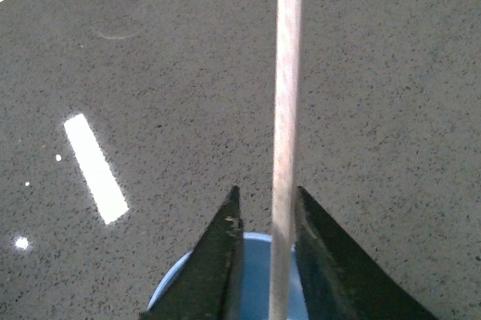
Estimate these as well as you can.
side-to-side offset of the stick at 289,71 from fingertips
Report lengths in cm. 0.6cm right
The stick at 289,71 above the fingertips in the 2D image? yes
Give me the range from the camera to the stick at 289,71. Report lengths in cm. approximately 8.2cm
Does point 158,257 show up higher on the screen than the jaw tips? no
